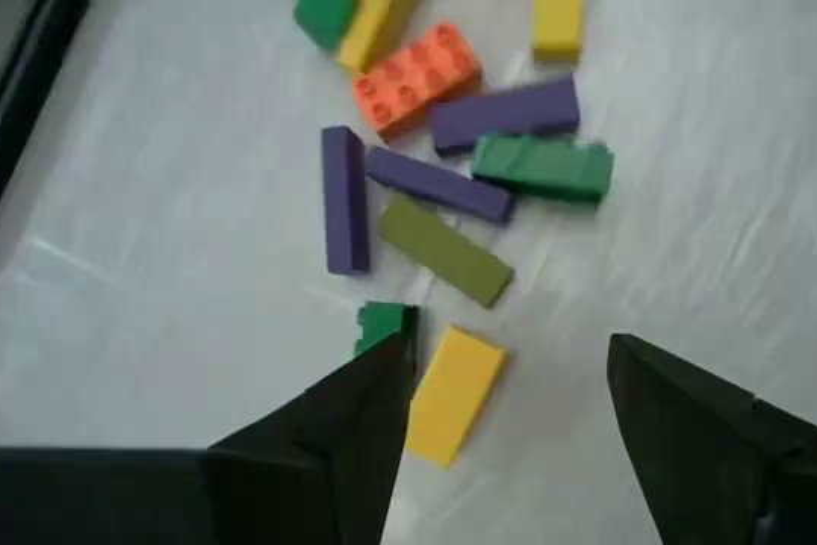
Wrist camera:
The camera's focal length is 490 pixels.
Quick one: is the yellow block near (453, 395) leftward of the tool tip? True or false?
true
Could you work out how far sideways the hand needs to shift to line up with the small green block near (382, 321)?
Roughly 4.5 centimetres to the left for the small green block near (382, 321).
How much further along its pointing direction must the tool tip go to reach the level of the small green block near (382, 321)?
Around 11.7 centimetres forward.
depth from camera for the yellow block near (453, 395)
That's 22.6 centimetres.
